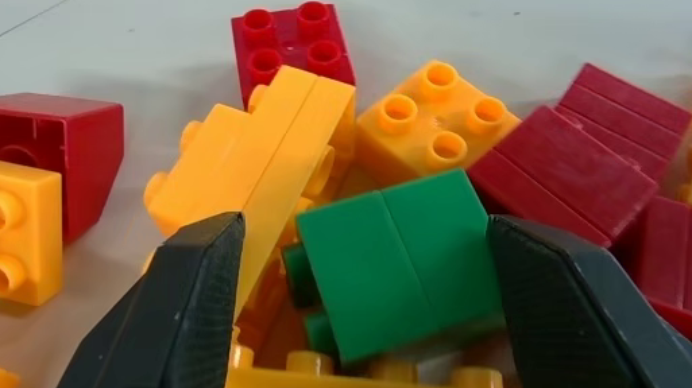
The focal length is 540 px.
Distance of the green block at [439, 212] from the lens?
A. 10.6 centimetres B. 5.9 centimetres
A
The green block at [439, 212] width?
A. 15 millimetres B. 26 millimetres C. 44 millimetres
A
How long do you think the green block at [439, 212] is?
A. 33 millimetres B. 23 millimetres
A
